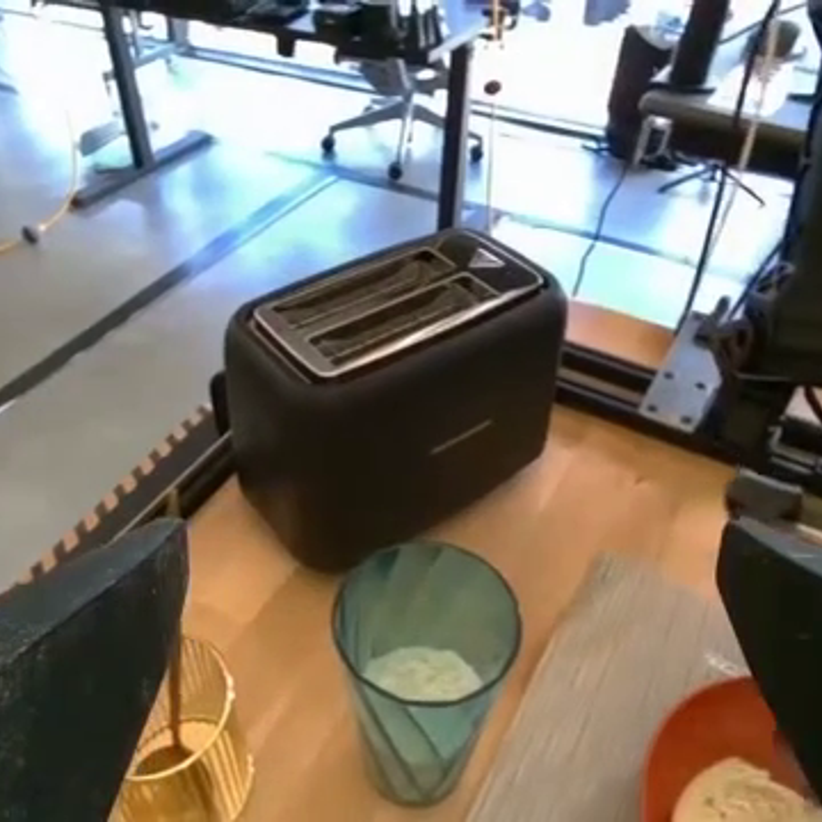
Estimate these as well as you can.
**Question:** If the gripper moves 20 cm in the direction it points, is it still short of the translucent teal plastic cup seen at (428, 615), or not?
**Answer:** Yes

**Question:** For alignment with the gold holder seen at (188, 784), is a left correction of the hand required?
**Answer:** Yes

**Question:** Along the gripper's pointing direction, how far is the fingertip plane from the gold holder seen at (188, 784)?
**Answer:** 19.9 cm

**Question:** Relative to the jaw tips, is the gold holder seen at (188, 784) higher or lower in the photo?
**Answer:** Lower

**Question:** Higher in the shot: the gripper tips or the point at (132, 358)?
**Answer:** The point at (132, 358)

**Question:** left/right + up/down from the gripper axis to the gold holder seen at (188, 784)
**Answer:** Left by 11.2 cm / down by 25.5 cm

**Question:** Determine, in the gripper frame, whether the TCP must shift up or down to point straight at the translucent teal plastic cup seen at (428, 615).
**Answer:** Down

